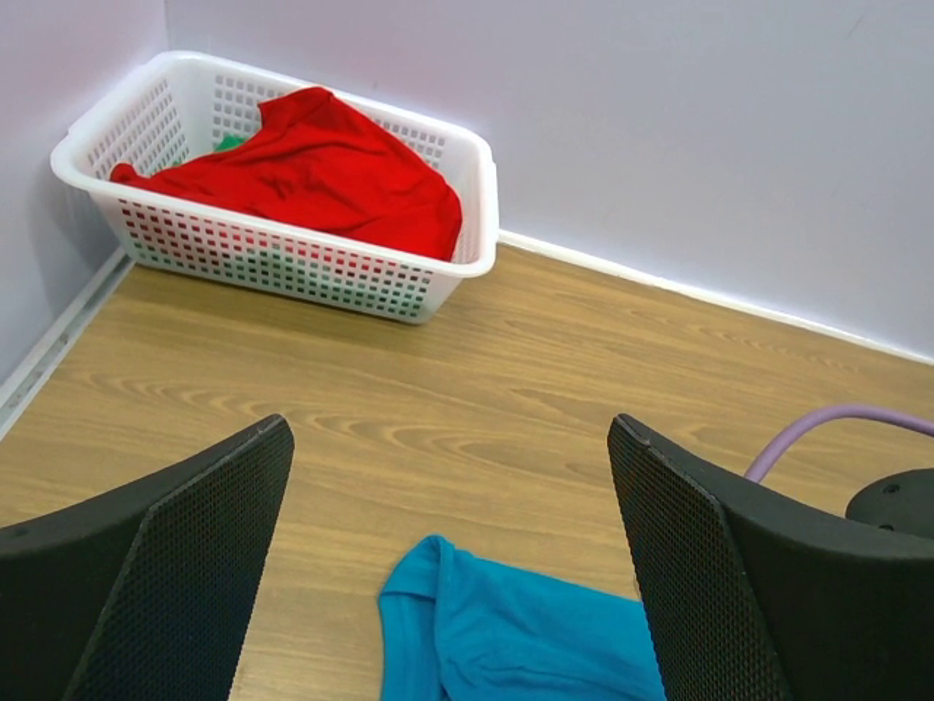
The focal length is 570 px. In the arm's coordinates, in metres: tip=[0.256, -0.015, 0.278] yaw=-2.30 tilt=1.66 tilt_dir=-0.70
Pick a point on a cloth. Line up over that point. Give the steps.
Cloth: at (477, 628)
Going straight down, the gripper lands: below the picture
Gap right in the picture: about 0.087 m
Gap up in the picture: about 0.047 m
Picture right, in the arm's axes = (cos(yaw), sin(yaw)) = (cos(-2.30), sin(-2.30)) = (-0.666, -0.746)
Picture up, in the arm's axes = (-sin(yaw), cos(yaw)) = (0.746, -0.666)
Move = gap right * picture right + gap up * picture up = 0.087 * (-0.666, -0.746) + 0.047 * (0.746, -0.666) = (-0.023, -0.096) m
Target = tip + move = (0.256, -0.015) + (-0.023, -0.096) = (0.233, -0.111) m
Distance to move = sqrt((-0.023)^2 + (-0.096)^2) = 0.099 m
Lined up already (within 0.02 m)? 0.099 >= 0.02, so no
